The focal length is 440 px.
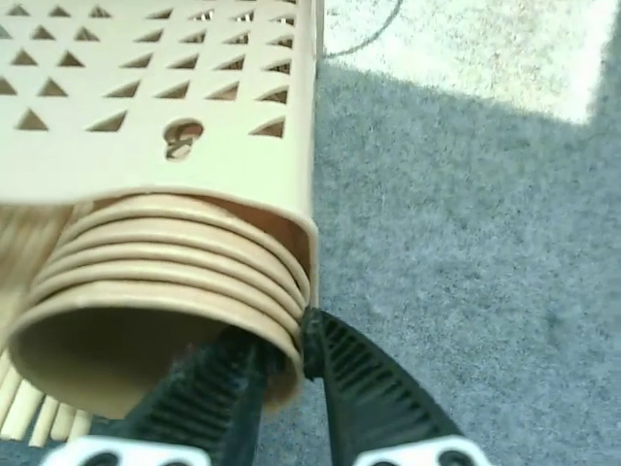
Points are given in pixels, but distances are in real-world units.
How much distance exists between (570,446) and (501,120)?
193mm

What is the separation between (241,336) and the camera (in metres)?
0.110

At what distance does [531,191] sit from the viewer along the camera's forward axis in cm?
26.1

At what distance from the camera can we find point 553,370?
25.3 centimetres

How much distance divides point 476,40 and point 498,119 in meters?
0.051

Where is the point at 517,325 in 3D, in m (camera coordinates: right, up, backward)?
(0.114, -0.053, -0.255)

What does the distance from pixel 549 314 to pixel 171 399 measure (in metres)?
0.234

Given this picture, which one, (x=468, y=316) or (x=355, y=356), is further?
(x=468, y=316)

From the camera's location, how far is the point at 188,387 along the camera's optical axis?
9.1cm

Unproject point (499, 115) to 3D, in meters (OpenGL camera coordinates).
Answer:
(0.106, 0.072, -0.264)

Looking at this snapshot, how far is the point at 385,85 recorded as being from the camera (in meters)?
0.265

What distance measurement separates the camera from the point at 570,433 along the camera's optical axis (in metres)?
0.251

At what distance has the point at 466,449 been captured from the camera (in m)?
0.078

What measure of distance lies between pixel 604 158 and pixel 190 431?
277 mm

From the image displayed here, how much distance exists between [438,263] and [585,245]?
0.288ft

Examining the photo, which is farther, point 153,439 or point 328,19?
point 328,19

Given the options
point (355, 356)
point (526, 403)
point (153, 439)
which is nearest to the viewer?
point (153, 439)

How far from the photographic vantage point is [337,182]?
0.261 metres

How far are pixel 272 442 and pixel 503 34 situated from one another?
0.278 metres

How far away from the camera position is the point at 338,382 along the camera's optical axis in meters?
0.096

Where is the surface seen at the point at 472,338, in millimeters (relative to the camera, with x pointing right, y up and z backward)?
(87, -60, -255)

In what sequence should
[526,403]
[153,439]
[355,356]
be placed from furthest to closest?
1. [526,403]
2. [355,356]
3. [153,439]

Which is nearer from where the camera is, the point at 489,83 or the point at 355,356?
the point at 355,356
